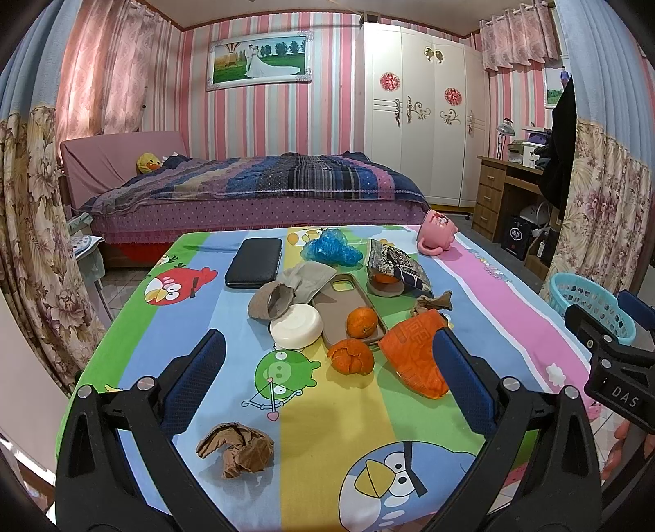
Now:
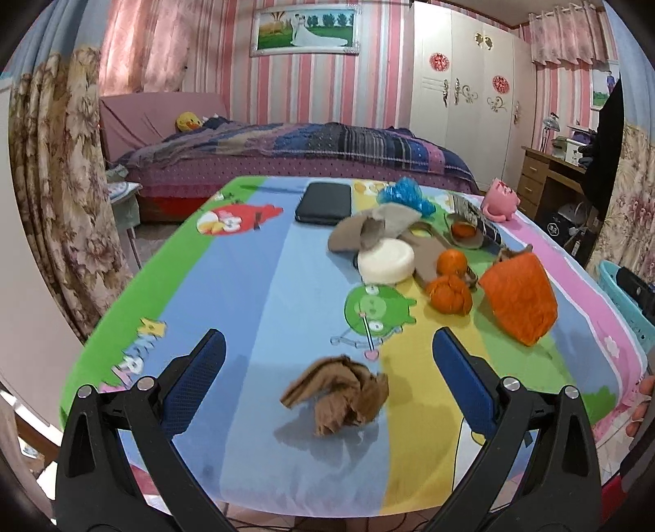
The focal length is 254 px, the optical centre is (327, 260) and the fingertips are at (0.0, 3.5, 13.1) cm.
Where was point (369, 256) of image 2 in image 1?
[279, 323]
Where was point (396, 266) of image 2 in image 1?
[303, 332]
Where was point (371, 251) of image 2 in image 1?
[281, 318]
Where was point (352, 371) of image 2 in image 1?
[239, 434]
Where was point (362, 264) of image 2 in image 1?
[273, 331]
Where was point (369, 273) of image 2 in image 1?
[278, 340]
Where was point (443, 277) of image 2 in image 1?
[345, 341]
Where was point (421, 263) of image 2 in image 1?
[331, 323]
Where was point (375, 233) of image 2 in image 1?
[287, 299]
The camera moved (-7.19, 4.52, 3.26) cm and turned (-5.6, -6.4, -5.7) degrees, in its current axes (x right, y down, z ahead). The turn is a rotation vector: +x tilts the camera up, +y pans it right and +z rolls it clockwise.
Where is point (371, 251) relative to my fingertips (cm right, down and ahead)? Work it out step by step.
Same point in image 1: (281, 318)
Lens distortion: small
With the camera's turn undone = (281, 318) rotated by (5.6, 6.4, 5.7) degrees = (306, 288)
Disparity in x = 306 − 371 = -65 px
Pixels from centre = 306 − 327 = -21 px
Depth = (focal length × move right − pixels from centre × move ahead) ÷ disparity = (254 × (-7.19) − (-21) × 3.26) ÷ (-65) = (-1826.26 − (-68.46)) ÷ (-65) = -1757.8 ÷ (-65) = 27.0 cm
Right of the camera = (x − centre x) × depth ÷ focal length = (371 − 327) × 27.0 ÷ 254 = 4.7 cm
Down from the camera = (y − centre y) × depth ÷ focal length = (251 − 260) × 27.0 ÷ 254 = -1.0 cm
Offset = (right, down, depth) − fingertips = (4.7, -1.0, 27.0) − (0.0, 3.5, 13.1) = (4.7, -4.5, 13.9) cm
If I closed now, would that point be between the fingertips? no
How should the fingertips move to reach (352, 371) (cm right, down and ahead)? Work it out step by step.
Same point in image 1: (239, 434)
Lens distortion: too large to triangulate
Depth ≈ 13.1 cm
Right of the camera ≈ 1.4 cm
Down from the camera ≈ 6.2 cm
Offset = (right, down, depth) − fingertips = (1.4, 6.2, 13.1) − (0.0, 3.5, 13.1) = (1.4, 2.7, 0.0) cm
If I closed now, would that point be between the fingertips? no
